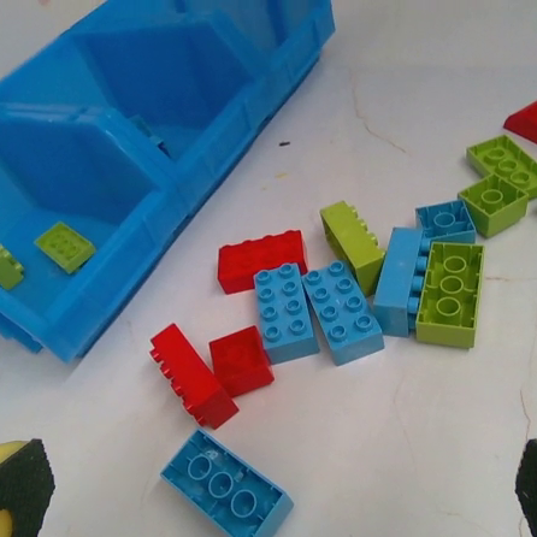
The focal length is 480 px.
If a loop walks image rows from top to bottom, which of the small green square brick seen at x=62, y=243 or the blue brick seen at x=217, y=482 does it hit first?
the small green square brick
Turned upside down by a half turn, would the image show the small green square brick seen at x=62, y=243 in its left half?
no
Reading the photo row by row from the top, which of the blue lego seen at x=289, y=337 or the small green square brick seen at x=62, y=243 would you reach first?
the small green square brick
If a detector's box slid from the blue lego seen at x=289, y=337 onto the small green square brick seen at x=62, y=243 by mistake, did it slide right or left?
left
